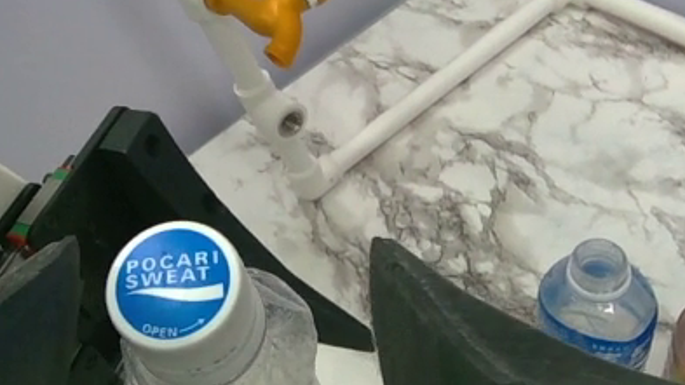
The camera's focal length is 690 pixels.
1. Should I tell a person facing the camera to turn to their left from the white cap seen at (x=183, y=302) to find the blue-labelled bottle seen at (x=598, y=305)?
yes
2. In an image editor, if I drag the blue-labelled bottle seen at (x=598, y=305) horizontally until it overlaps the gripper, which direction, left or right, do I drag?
left
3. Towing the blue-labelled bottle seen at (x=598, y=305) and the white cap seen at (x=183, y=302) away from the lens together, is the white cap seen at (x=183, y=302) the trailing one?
yes
